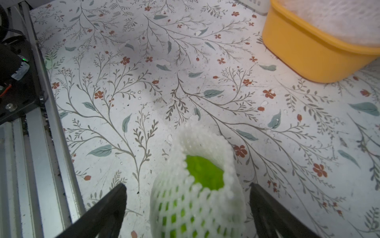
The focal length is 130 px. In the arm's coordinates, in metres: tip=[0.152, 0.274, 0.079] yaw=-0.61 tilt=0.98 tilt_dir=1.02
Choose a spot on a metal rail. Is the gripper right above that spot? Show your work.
Metal rail: pixel (41, 133)
Spot straight below the gripper: (194, 193)
Offset right in the picture ≈ -0.232 m
Offset up in the picture ≈ 0.073 m
Picture right, in the arm's axes = (cos(yaw), sin(yaw)) = (cos(-0.61), sin(-0.61)) = (0.820, -0.573)
Picture up, in the arm's axes = (-sin(yaw), cos(yaw)) = (0.573, 0.820)
Move = offset right × picture right + offset up × picture up = -0.232 × (0.820, -0.573) + 0.073 × (0.573, 0.820) = (-0.148, 0.193) m
Target = tip + move = (0.152, 0.274) + (-0.148, 0.193) = (0.004, 0.467) m
Length of the move = √((-0.148)² + 0.193²) = 0.243 m
Lined up (within 0.02 m)? 0.243 ≥ 0.02, so no
